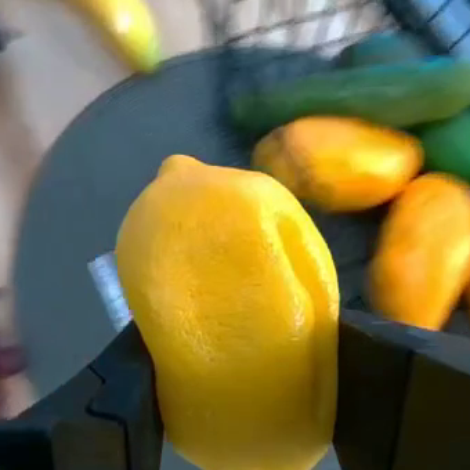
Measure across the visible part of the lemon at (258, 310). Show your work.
Physical size: about 3.8 cm
Endpoints: (145, 344), (338, 287)
Size in the image = sqrt((338 - 145)^2 + (344 - 287)^2) = 201 px
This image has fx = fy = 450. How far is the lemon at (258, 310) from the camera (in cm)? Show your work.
Depth = focal length * physical size / size in the image = 450 * 3.8 / 201 = 8.5 cm
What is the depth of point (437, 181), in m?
0.294
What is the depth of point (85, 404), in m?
0.059
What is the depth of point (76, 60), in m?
0.353
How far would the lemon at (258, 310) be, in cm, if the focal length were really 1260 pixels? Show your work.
Depth = focal length * physical size / size in the image = 1260 * 3.8 / 201 = 23.8 cm
